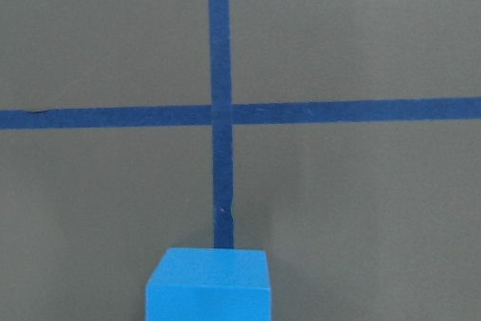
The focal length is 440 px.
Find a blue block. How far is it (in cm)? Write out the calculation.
Position in the image: (207, 295)
Endpoints: (146, 296), (271, 296)
Size in pixels = 271 − 146 = 125 px
Real size ≈ 4.7 cm
Depth = focal length × real size / size in pixels = 440 × 4.7 / 125 = 16.5 cm
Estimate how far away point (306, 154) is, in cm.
20.9
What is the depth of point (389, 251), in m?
0.205
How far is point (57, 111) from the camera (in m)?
0.225
